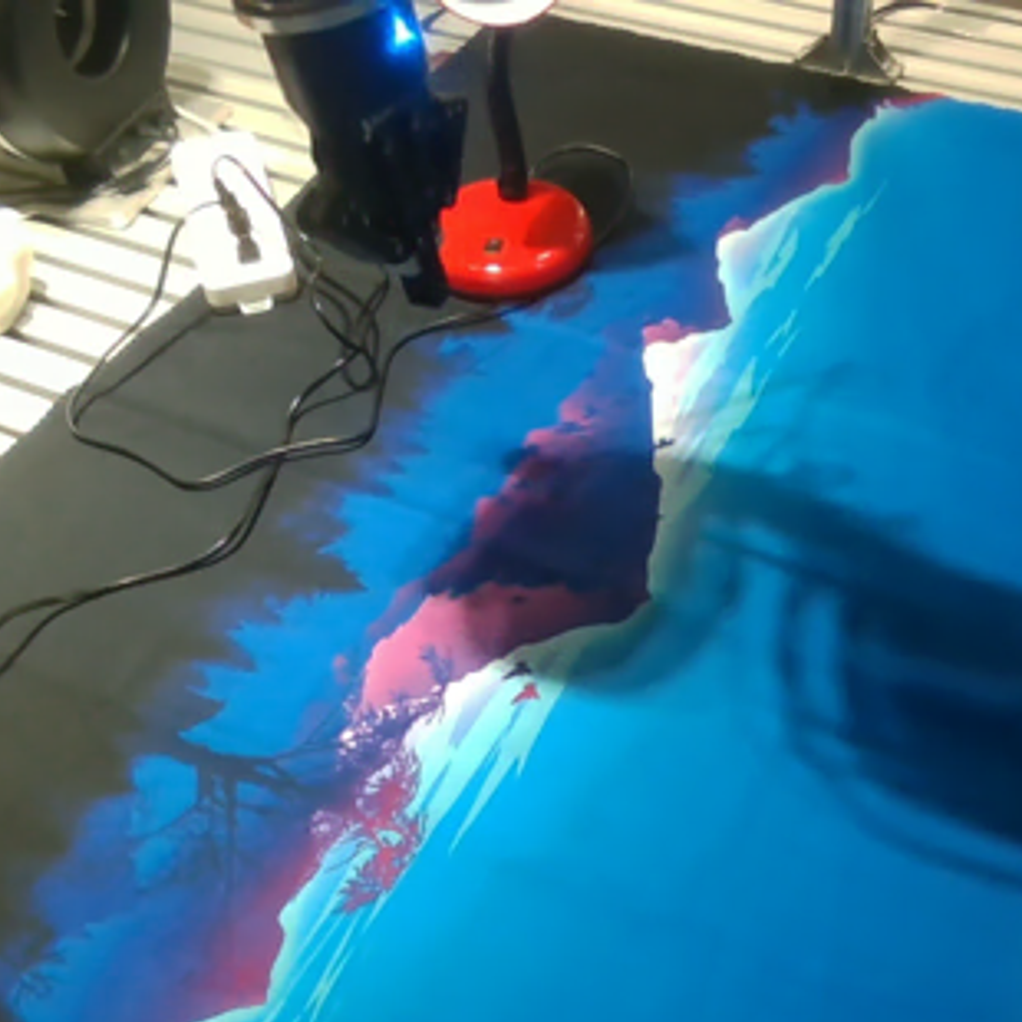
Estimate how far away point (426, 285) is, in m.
0.822
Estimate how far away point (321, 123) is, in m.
0.734
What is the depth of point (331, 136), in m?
0.737
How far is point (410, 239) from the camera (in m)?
0.796
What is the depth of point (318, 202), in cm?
74.6
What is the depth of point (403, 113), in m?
0.771
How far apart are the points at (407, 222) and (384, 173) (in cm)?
3.4
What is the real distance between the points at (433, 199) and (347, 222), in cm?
7.1
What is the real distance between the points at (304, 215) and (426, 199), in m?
0.078
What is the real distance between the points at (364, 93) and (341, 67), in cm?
1.6
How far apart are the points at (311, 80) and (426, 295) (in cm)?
14.2
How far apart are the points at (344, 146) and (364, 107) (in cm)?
2.4
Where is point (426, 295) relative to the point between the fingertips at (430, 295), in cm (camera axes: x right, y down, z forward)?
0.0, 0.3, -1.6
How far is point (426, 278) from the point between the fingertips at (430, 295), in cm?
2.5
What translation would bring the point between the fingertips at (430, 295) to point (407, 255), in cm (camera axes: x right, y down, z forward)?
-0.8, -1.4, -3.8
